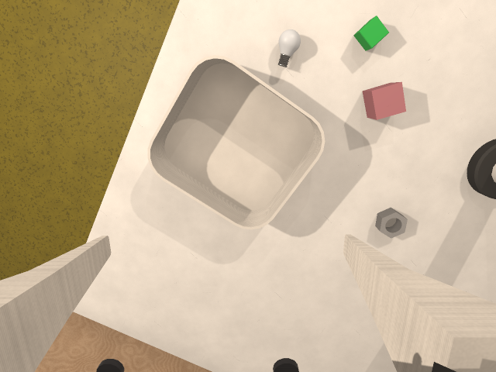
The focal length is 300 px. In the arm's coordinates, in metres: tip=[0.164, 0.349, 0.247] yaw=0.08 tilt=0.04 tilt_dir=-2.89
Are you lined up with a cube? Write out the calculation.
Cube: at (384, 101)
Where the gripper would land: (251, 137)
Error right in the image ~ 0.176 m
Error up in the image ~ 0.052 m
Image right, in the arm's axes = (cos(yaw), sin(yaw)) = (cos(0.08), sin(0.08)) = (0.997, 0.080)
Image up, in the arm's axes = (-sin(yaw), cos(yaw)) = (-0.080, 0.997)
Move = error right * image right + error up * image up = 0.176 * (0.997, 0.080) + 0.052 * (-0.080, 0.997) = (0.171, 0.066) m
New position = tip + move = (0.164, 0.349) + (0.171, 0.066) = (0.335, 0.415) m
Distance to move = sqrt(0.171**2 + 0.066**2) = 0.183 m
Lined up (within 0.02 m)? 0.183 >= 0.02, so no
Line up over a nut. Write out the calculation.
Nut: at (395, 227)
Where the gripper would land: (251, 137)
Error right in the image ~ 0.228 m
Error up in the image ~ -0.143 m
Image right, in the arm's axes = (cos(yaw), sin(yaw)) = (cos(0.08), sin(0.08)) = (0.997, 0.080)
Image up, in the arm's axes = (-sin(yaw), cos(yaw)) = (-0.080, 0.997)
Move = error right * image right + error up * image up = 0.228 * (0.997, 0.080) + (-0.143) * (-0.080, 0.997) = (0.239, -0.124) m
New position = tip + move = (0.164, 0.349) + (0.239, -0.124) = (0.403, 0.225) m
Distance to move = sqrt(0.239**2 + (-0.124)**2) = 0.269 m
Lined up to begin with (within 0.02 m)? 0.269 >= 0.02, so no
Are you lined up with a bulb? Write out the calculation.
Bulb: at (288, 46)
Where the gripper would land: (251, 137)
Error right in the image ~ 0.050 m
Error up in the image ~ 0.120 m
Image right, in the arm's axes = (cos(yaw), sin(yaw)) = (cos(0.08), sin(0.08)) = (0.997, 0.080)
Image up, in the arm's axes = (-sin(yaw), cos(yaw)) = (-0.080, 0.997)
Move = error right * image right + error up * image up = 0.050 * (0.997, 0.080) + 0.120 * (-0.080, 0.997) = (0.040, 0.124) m
New position = tip + move = (0.164, 0.349) + (0.040, 0.124) = (0.204, 0.473) m
Distance to move = sqrt(0.040**2 + 0.124**2) = 0.130 m
Lined up (within 0.02 m)? 0.130 >= 0.02, so no
